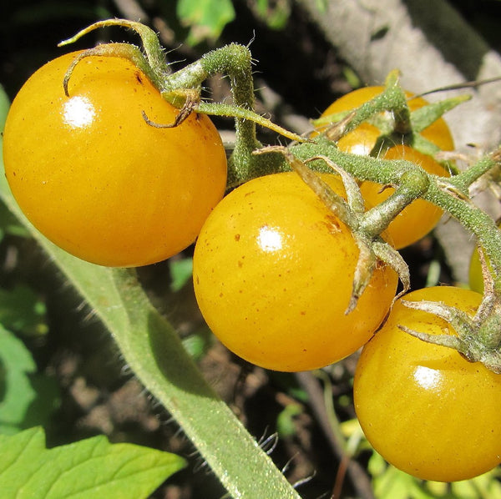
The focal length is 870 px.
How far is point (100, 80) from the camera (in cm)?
10.1
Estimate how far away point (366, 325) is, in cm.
10.3
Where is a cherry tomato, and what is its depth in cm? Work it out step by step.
Pixel: (284, 277)
Edge pixels: (225, 197), (346, 355)
Size in the image = √((346 - 225)² + (355 - 197)²) = 199 px
Actual size ≈ 2.3 cm
Depth = focal length · actual size / size in the image = 870 · 2.3 / 199 = 10.1 cm
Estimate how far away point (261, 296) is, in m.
0.10
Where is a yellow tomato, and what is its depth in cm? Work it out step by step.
Pixel: (110, 163)
Edge pixels: (17, 96), (200, 226)
Size in the image = √((200 - 17)² + (226 - 96)²) = 224 px
Actual size ≈ 2.6 cm
Depth = focal length · actual size / size in the image = 870 · 2.6 / 224 = 10.1 cm
